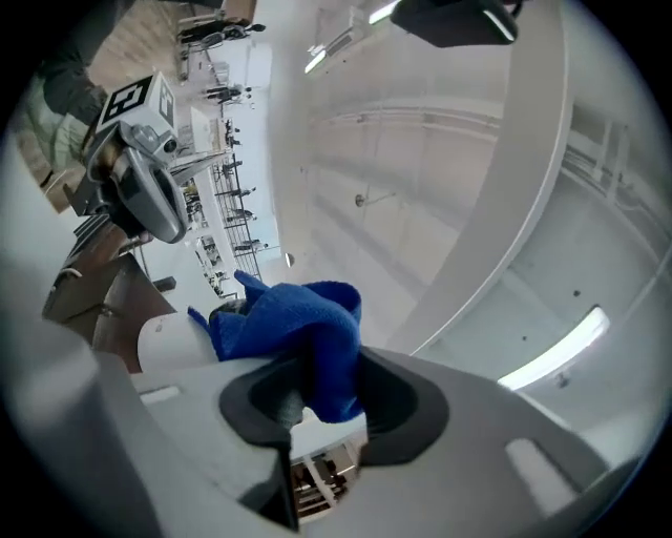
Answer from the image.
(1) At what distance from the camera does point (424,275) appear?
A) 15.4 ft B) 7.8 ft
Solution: B
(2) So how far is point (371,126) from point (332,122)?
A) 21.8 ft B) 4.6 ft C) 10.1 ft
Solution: B
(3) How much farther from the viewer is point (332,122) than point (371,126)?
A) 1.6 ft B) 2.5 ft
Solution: B
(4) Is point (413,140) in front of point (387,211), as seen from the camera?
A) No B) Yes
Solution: B
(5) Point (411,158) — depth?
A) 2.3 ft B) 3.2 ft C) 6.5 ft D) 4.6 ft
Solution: C
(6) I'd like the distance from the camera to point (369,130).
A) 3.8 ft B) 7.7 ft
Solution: B
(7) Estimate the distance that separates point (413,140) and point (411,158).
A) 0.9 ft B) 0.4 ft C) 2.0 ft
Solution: A
